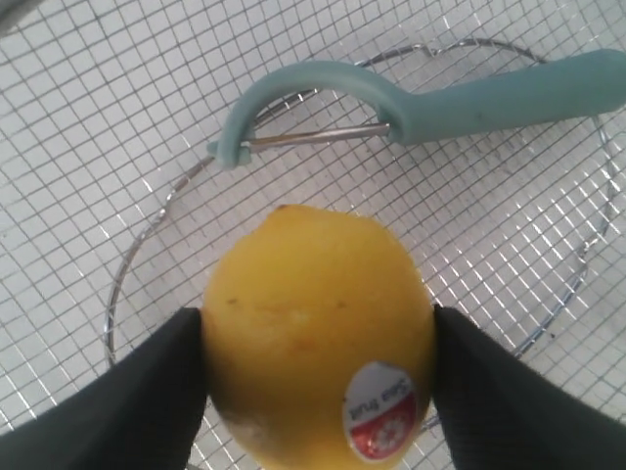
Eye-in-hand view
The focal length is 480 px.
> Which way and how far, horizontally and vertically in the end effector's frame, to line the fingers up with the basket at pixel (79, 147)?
Left: 71 millimetres / up: 40 millimetres.
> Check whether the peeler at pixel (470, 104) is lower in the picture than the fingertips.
No.
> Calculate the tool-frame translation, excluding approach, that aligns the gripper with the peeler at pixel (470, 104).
Right: 54 millimetres / up: 48 millimetres.
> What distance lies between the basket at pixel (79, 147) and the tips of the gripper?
91 millimetres.
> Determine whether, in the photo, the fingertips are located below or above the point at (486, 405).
Above.
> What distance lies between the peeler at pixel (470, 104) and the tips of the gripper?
102 millimetres.
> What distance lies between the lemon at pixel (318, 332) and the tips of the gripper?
25 millimetres.
